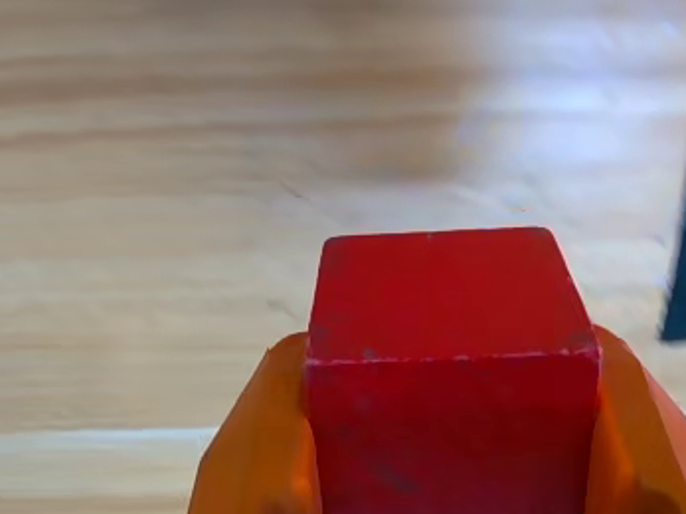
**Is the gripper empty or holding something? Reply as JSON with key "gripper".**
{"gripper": "holding something"}

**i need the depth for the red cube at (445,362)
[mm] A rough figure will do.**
105 mm

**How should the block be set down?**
Lower it gently, then open the jaws.

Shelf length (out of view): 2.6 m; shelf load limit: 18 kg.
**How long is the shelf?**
2.6 m

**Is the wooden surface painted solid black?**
No, it's light brown wood grain.

